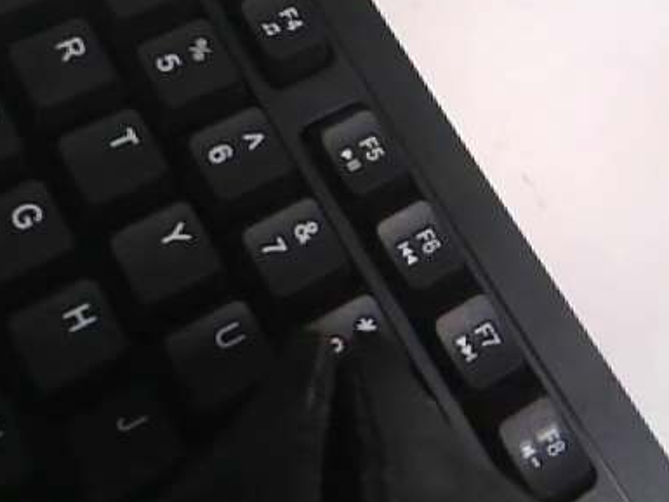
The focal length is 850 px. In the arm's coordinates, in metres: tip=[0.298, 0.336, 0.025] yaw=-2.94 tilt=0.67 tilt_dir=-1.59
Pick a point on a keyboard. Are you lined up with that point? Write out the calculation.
Keyboard: at (106, 138)
Where the gripper would land, going straight down: (313, 440)
Error right in the picture ~ -0.036 m
Error up in the picture ~ 0.048 m
Picture right, in the arm's axes = (cos(yaw), sin(yaw)) = (cos(-2.94), sin(-2.94)) = (-0.980, -0.200)
Picture up, in the arm's axes = (-sin(yaw), cos(yaw)) = (0.200, -0.980)
Move = error right * picture right + error up * picture up = -0.036 * (-0.980, -0.200) + 0.048 * (0.200, -0.980) = (0.045, -0.040) m
New position = tip + move = (0.298, 0.336) + (0.045, -0.040) = (0.343, 0.296) m
Length of the move = sqrt(0.045**2 + (-0.040)**2) = 0.060 m
Lined up (within 0.02 m)? 0.060 >= 0.02, so no
